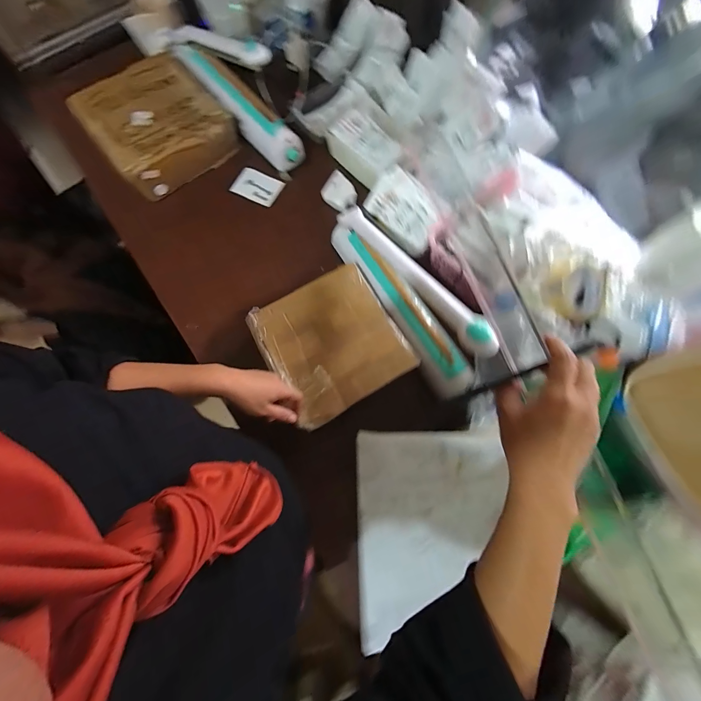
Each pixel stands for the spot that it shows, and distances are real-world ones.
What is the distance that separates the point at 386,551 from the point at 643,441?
1.489 ft

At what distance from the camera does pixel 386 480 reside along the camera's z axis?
51.5cm

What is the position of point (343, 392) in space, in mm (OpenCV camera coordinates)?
(-12, 72, 542)

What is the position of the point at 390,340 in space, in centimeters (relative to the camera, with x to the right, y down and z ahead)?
(7.0, -1.7, 56.2)

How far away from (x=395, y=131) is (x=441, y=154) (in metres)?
0.152

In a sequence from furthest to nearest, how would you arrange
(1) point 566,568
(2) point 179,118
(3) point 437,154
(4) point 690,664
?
(2) point 179,118 → (3) point 437,154 → (1) point 566,568 → (4) point 690,664

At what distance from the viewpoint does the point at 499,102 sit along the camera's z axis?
2.083 feet

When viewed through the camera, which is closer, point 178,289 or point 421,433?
point 421,433

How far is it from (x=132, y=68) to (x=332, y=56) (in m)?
0.466

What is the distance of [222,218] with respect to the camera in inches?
29.21

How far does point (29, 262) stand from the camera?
2.573 feet

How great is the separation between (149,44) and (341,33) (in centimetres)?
48.2

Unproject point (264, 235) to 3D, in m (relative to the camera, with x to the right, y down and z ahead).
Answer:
(-0.199, -0.265, 0.734)

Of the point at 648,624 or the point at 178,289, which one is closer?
the point at 648,624

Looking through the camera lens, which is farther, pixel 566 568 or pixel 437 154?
pixel 437 154

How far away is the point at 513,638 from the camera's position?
23.0cm

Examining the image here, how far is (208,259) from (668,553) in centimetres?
94.0

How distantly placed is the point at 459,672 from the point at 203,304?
678mm

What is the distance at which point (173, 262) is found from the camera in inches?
27.44

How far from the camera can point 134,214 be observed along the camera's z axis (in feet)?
2.321

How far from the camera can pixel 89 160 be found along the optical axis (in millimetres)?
980

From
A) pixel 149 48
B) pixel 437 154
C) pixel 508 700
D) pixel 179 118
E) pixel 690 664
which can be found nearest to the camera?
pixel 508 700

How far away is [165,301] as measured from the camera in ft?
2.179
